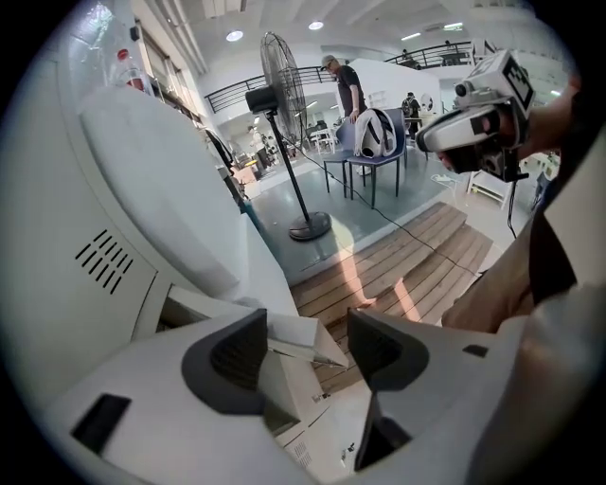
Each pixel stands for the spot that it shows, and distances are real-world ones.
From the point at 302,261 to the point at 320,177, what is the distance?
1818 millimetres

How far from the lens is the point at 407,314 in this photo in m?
0.700

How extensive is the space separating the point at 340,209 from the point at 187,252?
1.354 meters

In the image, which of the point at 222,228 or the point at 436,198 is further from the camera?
the point at 436,198

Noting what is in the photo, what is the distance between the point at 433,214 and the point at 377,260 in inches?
31.51

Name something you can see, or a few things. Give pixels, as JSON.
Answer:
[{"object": "open locker door", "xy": [301, 334]}]

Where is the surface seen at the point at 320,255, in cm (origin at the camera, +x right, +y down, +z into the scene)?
(10.4, 11.0, 103.9)

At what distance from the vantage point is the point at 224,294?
0.312 meters

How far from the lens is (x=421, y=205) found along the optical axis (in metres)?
1.107

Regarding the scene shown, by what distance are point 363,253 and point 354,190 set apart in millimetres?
918

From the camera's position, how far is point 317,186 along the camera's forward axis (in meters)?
2.074

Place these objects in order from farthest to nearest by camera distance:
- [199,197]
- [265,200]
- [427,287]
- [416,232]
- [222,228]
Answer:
[265,200] > [416,232] > [427,287] > [222,228] > [199,197]

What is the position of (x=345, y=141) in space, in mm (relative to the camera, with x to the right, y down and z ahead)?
(484, -1236, 1542)

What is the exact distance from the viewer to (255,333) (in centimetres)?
7.1

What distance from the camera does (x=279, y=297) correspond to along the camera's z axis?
1.837 ft

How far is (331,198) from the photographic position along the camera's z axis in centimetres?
164.8

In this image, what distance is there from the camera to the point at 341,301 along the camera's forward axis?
2.684 feet

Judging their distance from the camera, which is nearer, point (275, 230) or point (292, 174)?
point (292, 174)
